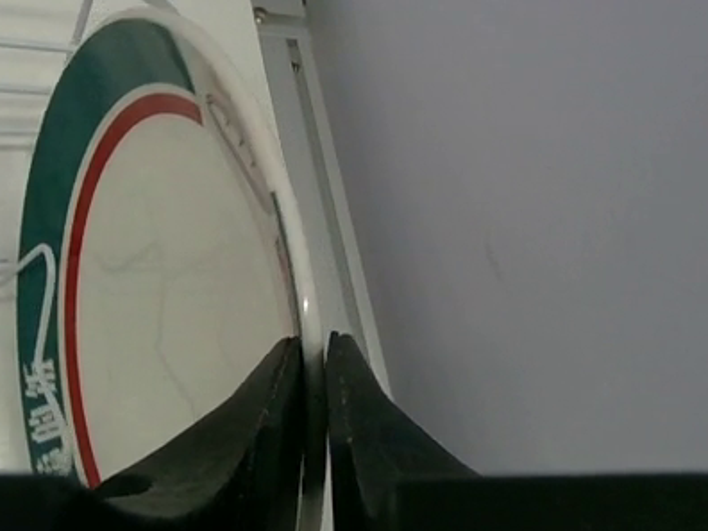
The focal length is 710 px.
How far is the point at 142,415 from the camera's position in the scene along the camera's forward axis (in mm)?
227

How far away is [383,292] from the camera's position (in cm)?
43.6

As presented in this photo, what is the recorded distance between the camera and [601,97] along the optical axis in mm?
309

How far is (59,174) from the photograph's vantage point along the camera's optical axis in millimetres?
241

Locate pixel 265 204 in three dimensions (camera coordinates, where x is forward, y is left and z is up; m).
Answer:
(0.163, 0.020, 0.014)

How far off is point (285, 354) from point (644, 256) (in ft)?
0.716

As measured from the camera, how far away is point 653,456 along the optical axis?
303 millimetres

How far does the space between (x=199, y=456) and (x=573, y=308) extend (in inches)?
10.83

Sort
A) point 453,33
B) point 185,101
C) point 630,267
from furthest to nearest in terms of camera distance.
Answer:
point 453,33 → point 630,267 → point 185,101

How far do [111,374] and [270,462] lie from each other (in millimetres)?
167

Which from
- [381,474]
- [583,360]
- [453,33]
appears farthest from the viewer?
[453,33]

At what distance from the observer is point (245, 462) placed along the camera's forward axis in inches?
3.23

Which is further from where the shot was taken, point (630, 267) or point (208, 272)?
point (630, 267)

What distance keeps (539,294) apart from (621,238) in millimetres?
54

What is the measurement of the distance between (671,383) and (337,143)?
0.255m

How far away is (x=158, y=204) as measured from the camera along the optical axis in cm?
20.9

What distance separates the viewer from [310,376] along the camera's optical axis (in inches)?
4.86

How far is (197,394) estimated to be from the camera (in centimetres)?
20.6

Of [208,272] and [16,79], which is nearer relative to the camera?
[208,272]

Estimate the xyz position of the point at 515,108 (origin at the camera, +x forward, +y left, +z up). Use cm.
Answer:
(34.9, -8.0, 7.8)

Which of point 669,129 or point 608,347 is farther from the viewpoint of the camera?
point 608,347

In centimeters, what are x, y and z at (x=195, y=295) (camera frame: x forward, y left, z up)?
(20.3, 4.5, -0.9)

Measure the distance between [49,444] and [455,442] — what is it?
222 millimetres
